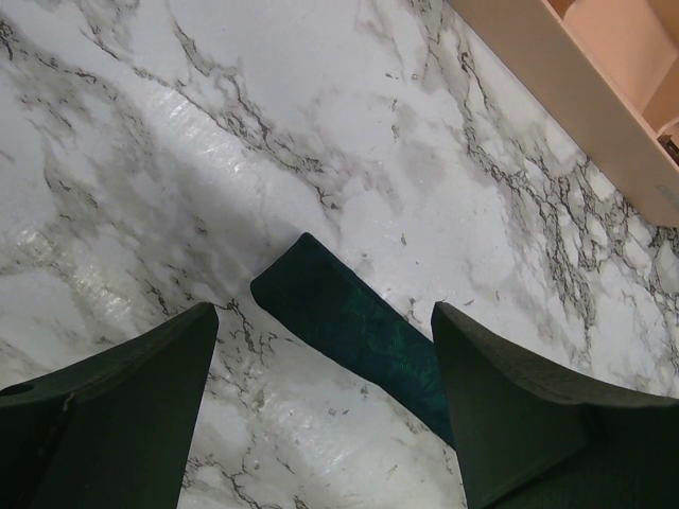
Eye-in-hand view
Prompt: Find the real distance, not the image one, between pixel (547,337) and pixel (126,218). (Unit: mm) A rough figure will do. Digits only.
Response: 242

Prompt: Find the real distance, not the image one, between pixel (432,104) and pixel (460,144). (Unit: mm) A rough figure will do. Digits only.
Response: 26

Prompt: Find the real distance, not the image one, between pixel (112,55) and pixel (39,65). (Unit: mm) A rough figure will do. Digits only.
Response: 25

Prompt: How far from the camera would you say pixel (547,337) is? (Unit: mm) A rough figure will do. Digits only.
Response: 256

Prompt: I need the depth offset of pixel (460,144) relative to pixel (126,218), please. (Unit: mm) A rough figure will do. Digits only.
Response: 46

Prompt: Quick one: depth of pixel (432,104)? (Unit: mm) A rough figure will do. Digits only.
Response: 208

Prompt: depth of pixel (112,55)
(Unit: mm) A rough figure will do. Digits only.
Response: 161

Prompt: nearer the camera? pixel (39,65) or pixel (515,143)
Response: pixel (39,65)

